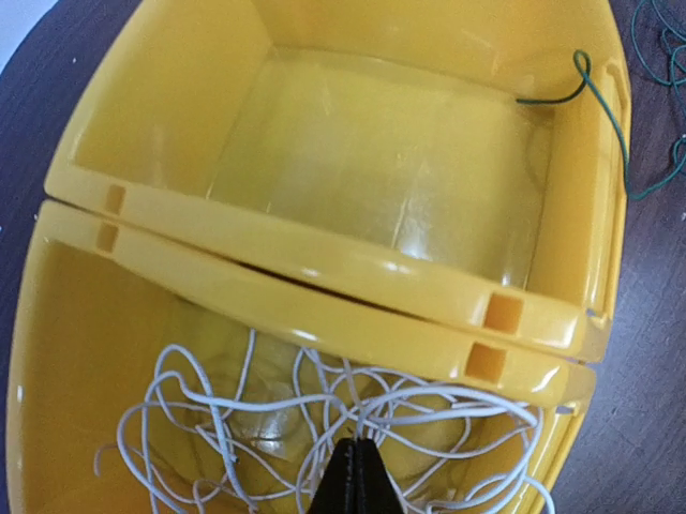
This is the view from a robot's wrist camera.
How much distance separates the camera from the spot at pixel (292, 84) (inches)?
6.1 in
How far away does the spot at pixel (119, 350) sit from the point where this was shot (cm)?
11.3 cm
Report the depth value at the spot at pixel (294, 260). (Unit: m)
0.066 m
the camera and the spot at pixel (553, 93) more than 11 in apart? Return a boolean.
false
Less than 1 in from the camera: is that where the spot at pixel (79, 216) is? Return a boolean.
false
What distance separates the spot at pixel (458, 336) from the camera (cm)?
6.2 cm
